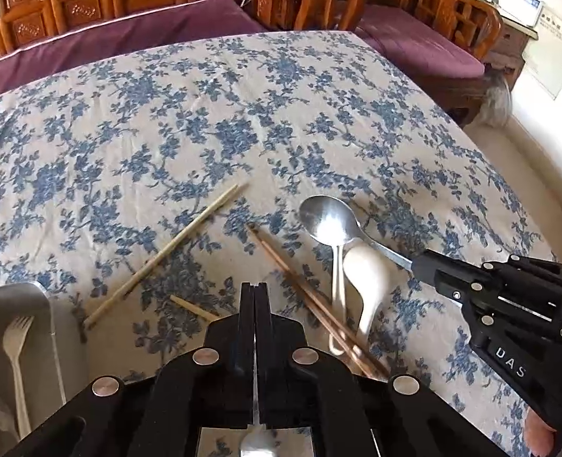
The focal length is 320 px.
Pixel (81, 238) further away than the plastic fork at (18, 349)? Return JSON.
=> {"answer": true}
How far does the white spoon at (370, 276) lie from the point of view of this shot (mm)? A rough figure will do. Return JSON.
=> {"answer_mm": 259}
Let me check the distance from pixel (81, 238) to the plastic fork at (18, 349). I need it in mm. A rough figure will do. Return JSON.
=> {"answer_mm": 125}
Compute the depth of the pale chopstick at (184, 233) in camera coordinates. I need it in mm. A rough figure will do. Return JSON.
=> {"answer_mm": 281}
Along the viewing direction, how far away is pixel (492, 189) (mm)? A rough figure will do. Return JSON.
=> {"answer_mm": 378}
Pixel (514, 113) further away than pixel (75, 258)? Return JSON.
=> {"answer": true}
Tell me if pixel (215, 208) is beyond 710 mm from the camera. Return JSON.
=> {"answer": false}
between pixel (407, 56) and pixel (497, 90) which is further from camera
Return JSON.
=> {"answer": "pixel (497, 90)"}
